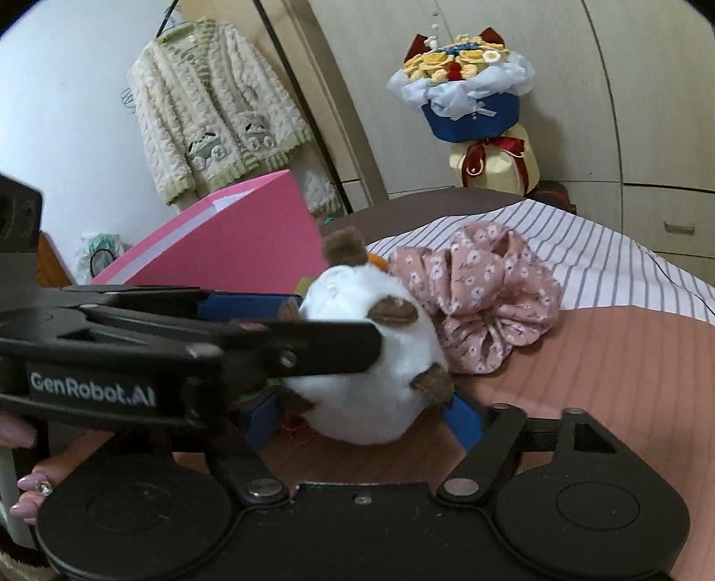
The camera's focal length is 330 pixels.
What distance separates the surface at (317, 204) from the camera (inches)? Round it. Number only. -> 49
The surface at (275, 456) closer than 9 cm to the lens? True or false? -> false
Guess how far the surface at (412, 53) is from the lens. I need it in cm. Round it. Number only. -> 55
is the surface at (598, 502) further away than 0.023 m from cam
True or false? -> true
